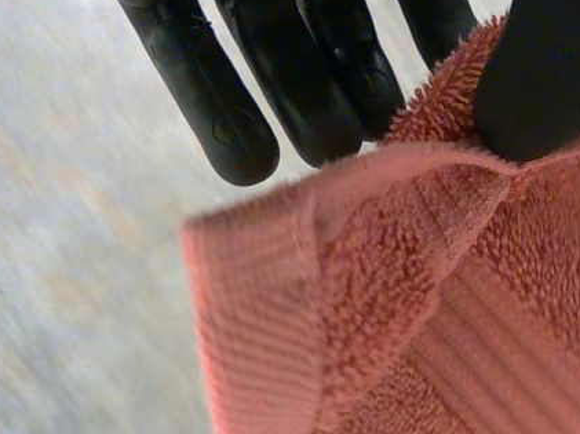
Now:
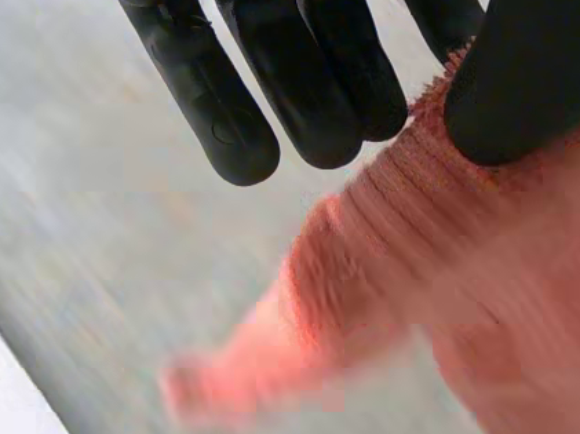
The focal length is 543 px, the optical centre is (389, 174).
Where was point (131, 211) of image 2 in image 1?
out of view
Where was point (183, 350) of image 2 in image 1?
[6, 282]
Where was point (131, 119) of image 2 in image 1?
out of view
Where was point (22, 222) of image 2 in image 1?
out of view
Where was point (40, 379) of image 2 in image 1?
out of view
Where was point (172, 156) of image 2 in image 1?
[3, 103]
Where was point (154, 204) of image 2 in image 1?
out of view
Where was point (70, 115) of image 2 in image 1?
out of view
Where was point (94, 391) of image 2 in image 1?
out of view
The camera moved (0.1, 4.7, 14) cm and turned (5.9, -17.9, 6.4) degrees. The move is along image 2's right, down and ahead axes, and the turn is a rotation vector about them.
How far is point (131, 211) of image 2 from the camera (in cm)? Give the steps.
Match in image 1: out of view, so can't triangulate
Depth ≈ 58.6 cm
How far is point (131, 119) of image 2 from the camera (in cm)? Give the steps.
Match in image 1: out of view, so can't triangulate
Depth ≈ 60.8 cm
